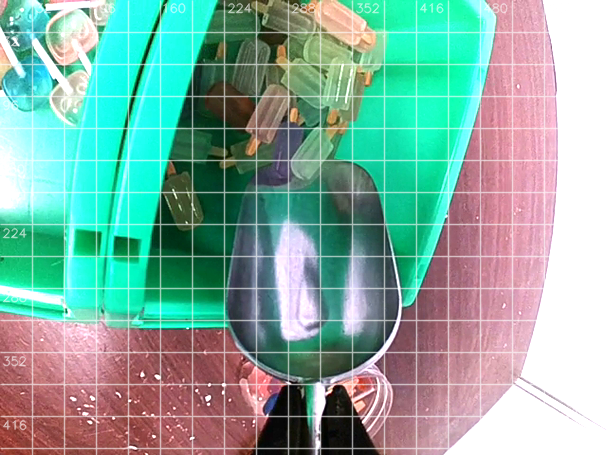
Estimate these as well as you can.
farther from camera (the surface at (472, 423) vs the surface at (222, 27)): The surface at (472, 423).
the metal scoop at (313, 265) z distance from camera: 10 cm.
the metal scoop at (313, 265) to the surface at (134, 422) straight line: 18 cm.
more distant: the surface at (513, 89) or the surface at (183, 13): The surface at (513, 89).
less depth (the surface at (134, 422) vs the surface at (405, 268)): The surface at (405, 268).
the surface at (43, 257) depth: 10 cm.
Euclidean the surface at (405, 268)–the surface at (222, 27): 14 cm.
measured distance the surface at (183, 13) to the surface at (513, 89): 34 cm.
